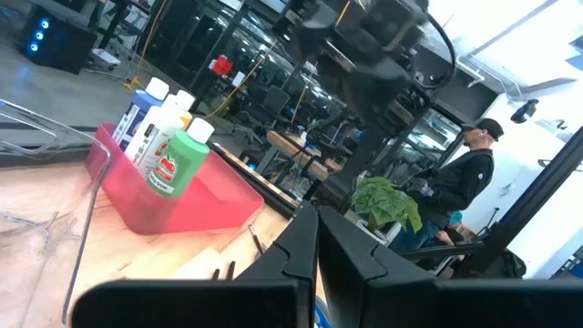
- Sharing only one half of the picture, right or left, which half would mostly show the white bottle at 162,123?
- left
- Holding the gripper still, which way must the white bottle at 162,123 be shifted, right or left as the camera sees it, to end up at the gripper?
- right
